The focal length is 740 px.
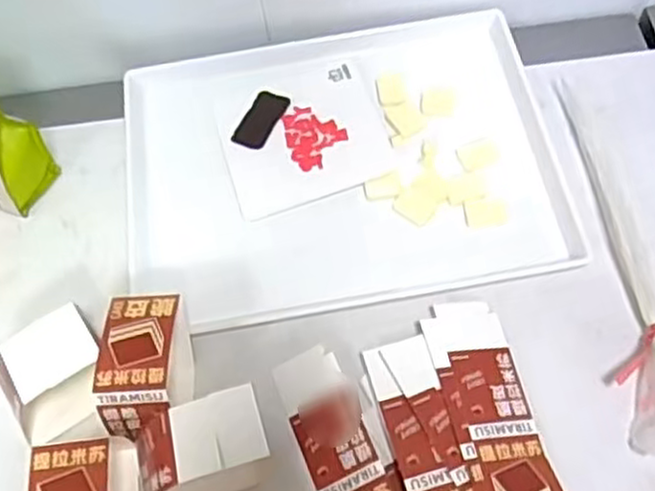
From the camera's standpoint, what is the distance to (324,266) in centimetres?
72.5

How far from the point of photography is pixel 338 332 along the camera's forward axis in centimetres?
67.5

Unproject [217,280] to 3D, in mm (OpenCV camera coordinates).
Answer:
(-106, 34, 714)

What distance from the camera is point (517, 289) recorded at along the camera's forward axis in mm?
691

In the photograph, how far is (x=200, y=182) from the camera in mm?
758

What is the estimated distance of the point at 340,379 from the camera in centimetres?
65.0

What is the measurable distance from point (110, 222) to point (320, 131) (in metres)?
0.237

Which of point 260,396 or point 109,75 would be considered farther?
point 109,75

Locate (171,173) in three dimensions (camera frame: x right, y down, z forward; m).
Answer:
(-0.161, -0.074, 0.761)

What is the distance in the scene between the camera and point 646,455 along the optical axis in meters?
0.595

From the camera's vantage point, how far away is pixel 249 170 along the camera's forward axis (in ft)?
2.499

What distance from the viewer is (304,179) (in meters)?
0.753

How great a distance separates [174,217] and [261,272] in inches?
4.10

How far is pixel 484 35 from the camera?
81.6cm

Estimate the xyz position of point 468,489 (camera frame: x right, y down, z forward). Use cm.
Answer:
(11.1, 19.2, 57.9)

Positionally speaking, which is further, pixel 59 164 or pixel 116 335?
pixel 59 164

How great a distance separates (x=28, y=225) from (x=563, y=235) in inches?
21.26

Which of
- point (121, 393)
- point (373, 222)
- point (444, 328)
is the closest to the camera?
point (121, 393)

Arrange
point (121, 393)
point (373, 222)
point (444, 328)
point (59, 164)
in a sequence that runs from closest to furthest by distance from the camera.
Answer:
1. point (121, 393)
2. point (444, 328)
3. point (373, 222)
4. point (59, 164)

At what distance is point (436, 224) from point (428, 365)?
152mm

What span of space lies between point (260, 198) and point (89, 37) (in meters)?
0.290

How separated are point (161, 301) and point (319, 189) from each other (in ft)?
0.668

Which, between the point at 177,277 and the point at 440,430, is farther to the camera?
the point at 177,277
